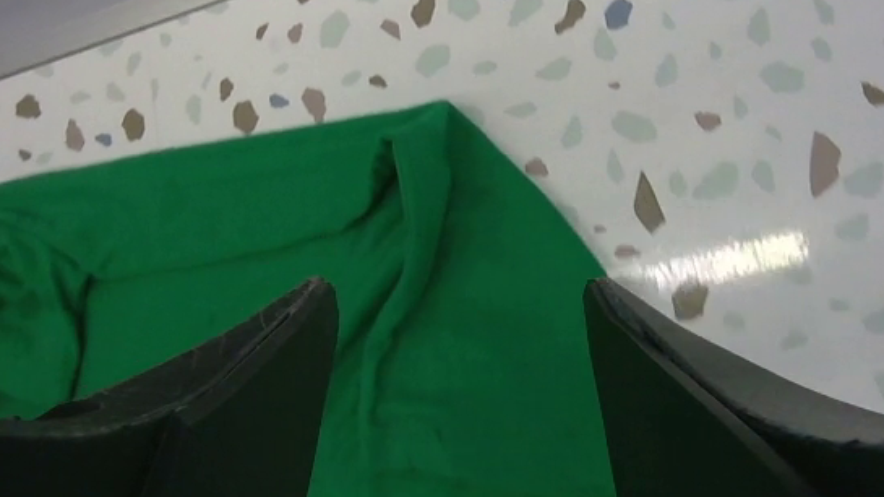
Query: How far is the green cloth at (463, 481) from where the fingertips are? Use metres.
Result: 0.167 m
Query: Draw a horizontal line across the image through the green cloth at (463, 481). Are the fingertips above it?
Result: yes
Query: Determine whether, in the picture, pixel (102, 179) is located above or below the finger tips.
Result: above
